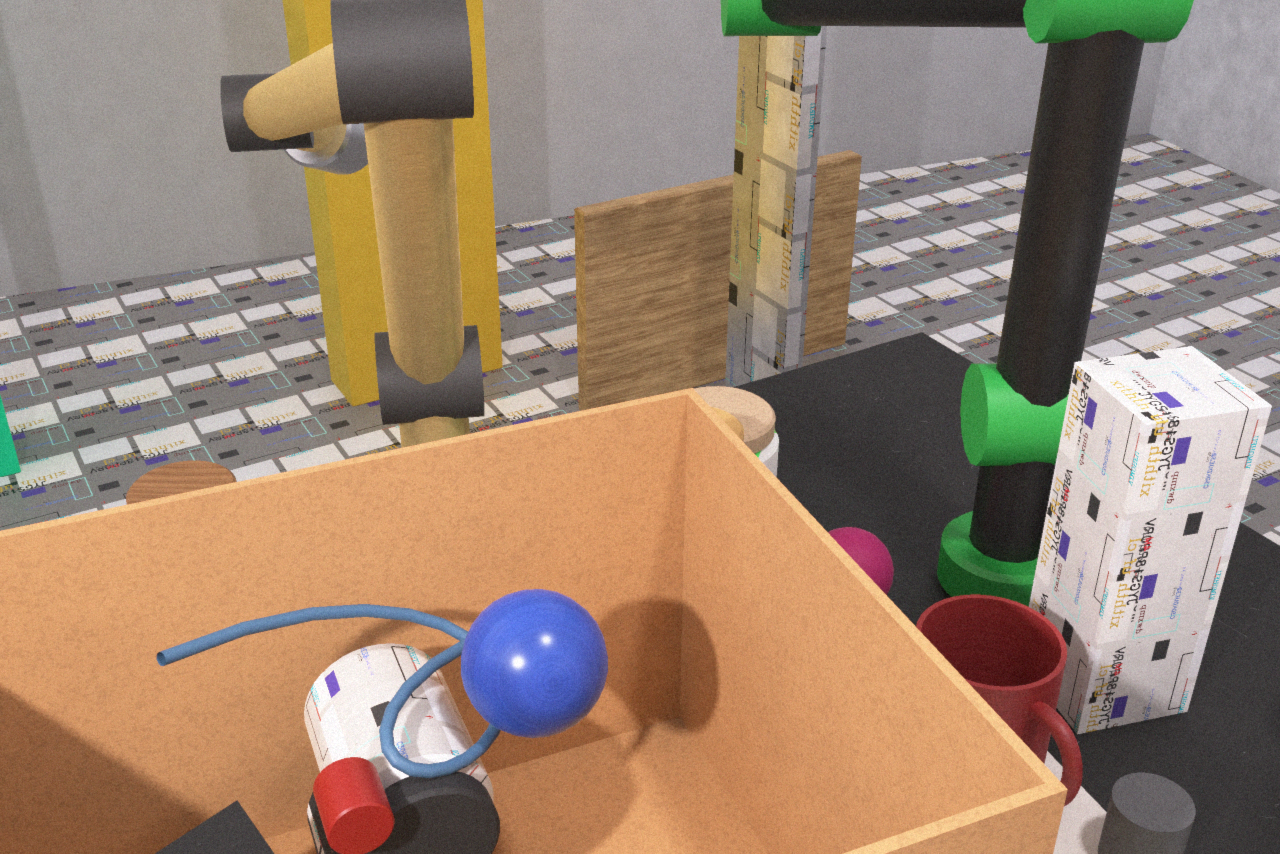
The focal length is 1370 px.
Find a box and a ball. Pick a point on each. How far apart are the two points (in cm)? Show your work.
Box: pixel (1143, 528), depth ≈ 72.4 cm
Ball: pixel (534, 663), depth ≈ 56.6 cm
Difference across the image ≈ 31.4 cm
Depth difference = 72.4 - 56.6 = 15.8 cm
Distance = sqrt(difference across the image^2 + depth difference^2) = sqrt(31.4^2 + 15.8^2) = 35.2 cm
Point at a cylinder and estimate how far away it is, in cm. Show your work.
Pixel: (353, 806)
Edges: (320, 816), (385, 795)
Size in pixels = sqrt((385 - 320)^2 + (816 - 795)^2) = 68 px
True size ≈ 2.6 cm
Distance = focal length * true size / size in pixels = 1370 * 2.6 / 68 = 52.4 cm
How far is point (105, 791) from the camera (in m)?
0.666
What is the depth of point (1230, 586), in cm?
91.7
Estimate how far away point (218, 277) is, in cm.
326.0
